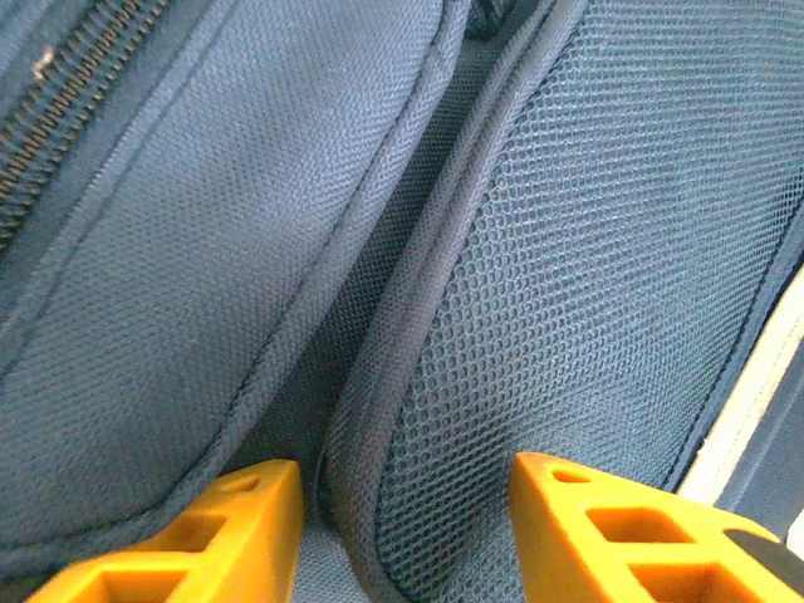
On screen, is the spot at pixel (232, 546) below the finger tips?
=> Yes.
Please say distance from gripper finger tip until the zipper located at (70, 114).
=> Around 78 mm to the zipper located at (70, 114).
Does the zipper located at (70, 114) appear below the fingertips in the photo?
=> No.
